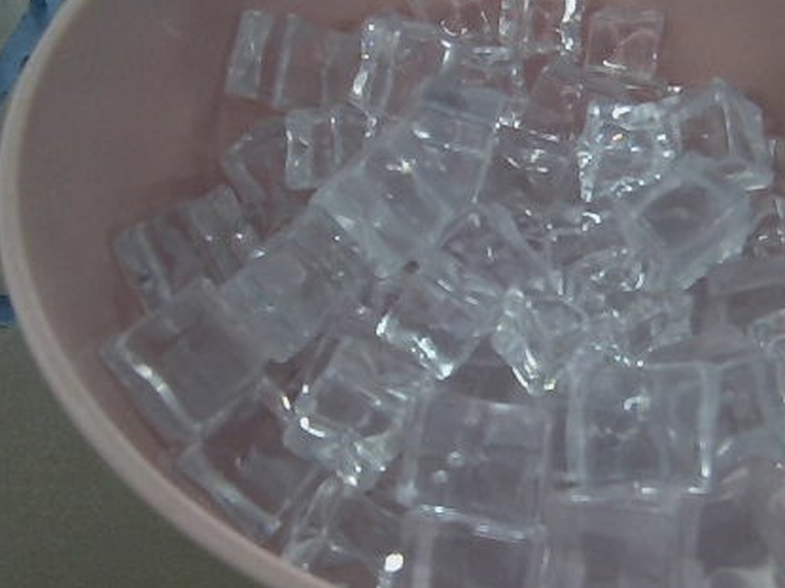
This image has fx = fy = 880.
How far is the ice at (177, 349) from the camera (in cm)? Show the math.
True size ≈ 2.5 cm
Endpoints: (150, 312), (228, 417)
Size in the image = √((228 - 150)² + (417 - 312)²) = 131 px
Depth = focal length × true size / size in the image = 880 × 2.5 / 131 = 16.8 cm
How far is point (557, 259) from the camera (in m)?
0.194
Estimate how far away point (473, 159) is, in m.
0.203
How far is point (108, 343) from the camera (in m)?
0.154
